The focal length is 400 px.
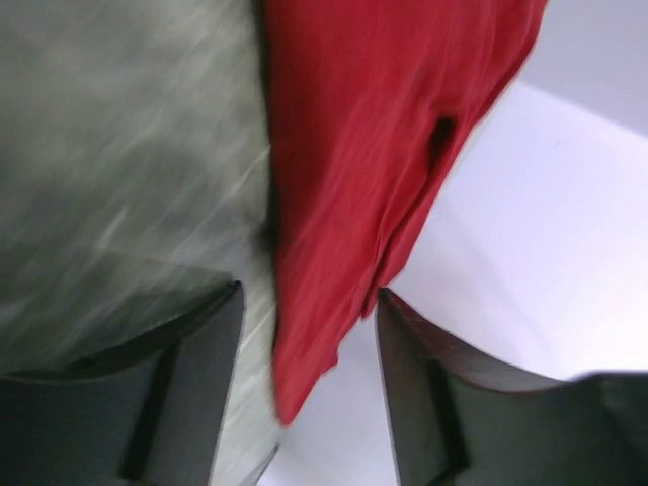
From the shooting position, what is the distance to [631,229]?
552 millimetres

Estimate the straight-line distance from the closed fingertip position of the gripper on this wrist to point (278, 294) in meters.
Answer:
0.04

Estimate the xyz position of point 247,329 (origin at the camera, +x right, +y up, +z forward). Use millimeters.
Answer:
(-36, -40, 188)

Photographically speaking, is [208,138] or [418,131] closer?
[208,138]

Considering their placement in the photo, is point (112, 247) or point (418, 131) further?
point (418, 131)

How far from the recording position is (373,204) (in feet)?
0.77

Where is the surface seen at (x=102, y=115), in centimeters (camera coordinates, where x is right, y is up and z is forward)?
(-3.6, 2.1, 6.5)

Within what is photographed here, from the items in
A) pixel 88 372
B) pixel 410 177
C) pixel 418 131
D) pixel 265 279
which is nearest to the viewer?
pixel 88 372

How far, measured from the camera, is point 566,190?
580 mm

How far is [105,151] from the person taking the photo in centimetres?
6.9

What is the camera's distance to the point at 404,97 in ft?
0.52

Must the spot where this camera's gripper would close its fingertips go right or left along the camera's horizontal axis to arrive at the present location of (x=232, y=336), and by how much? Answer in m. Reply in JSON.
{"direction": "left", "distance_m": 0.025}

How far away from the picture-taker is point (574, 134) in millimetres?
587

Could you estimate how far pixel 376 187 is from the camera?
21.8cm

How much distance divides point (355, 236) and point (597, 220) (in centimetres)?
49.6

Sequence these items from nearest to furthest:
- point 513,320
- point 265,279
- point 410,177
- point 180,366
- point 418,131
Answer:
point 180,366 → point 265,279 → point 418,131 → point 410,177 → point 513,320

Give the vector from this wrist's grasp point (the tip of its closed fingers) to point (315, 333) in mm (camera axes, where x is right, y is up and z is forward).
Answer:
(1, -48, 146)

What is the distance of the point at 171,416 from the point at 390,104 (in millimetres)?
119

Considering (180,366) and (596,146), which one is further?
(596,146)

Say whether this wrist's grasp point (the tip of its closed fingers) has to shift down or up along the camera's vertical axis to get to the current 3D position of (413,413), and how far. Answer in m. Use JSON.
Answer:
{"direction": "down", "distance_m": 0.019}

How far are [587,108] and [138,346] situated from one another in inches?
27.23

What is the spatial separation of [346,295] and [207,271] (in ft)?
0.66

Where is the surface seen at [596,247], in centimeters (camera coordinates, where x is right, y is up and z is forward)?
(39.2, -0.3, 56.0)

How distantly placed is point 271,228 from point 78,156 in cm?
8.3

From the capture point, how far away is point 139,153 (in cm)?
7.5

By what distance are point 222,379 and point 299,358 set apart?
0.19 meters

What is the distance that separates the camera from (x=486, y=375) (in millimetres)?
69
